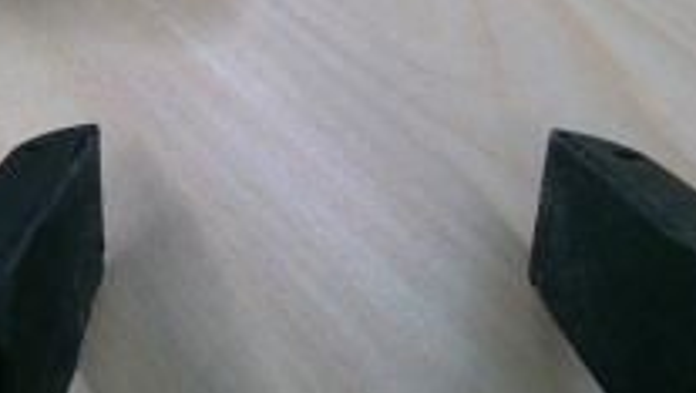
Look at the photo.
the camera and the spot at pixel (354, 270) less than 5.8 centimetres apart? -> Nope
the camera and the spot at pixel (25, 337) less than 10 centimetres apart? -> Yep
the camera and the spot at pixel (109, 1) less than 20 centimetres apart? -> Yep
